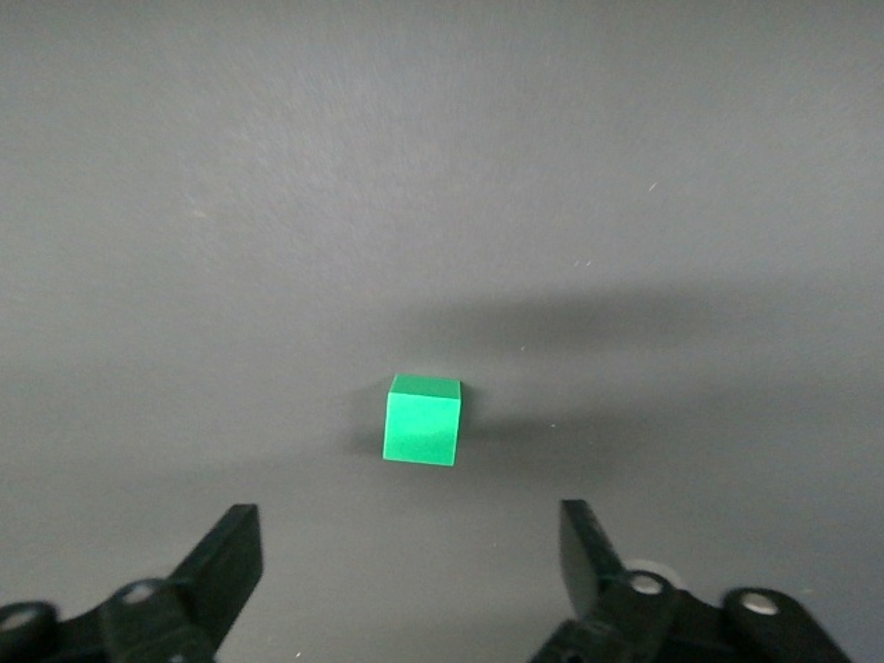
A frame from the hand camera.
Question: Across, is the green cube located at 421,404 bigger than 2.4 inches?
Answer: nope

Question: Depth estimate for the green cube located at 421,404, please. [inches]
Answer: 10.1 inches

